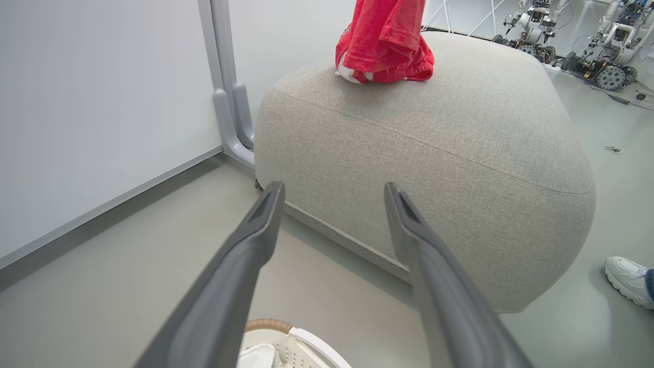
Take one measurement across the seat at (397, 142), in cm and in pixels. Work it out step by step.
Real span: about 53.9 cm
Opposite edges: (264, 95), (594, 211)
Span in the image = sqrt((594 - 264)^2 + (211 - 95)^2) = 350 px
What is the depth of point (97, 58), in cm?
42.8
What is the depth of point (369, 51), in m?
0.37
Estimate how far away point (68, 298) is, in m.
0.45
